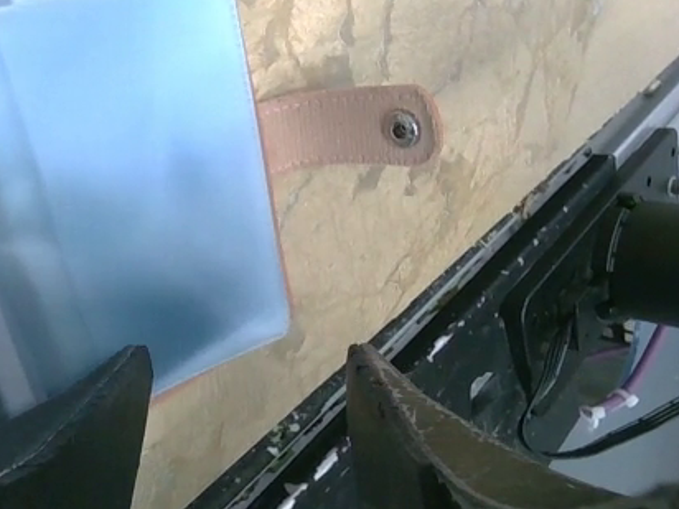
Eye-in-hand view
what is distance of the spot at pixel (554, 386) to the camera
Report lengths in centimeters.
33.1
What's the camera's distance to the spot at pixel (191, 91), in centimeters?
14.5
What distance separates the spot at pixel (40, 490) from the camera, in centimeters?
7.5
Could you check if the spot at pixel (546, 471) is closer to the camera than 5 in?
yes
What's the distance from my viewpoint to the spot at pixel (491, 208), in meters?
0.279
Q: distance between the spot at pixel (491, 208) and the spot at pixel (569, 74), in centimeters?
8.6
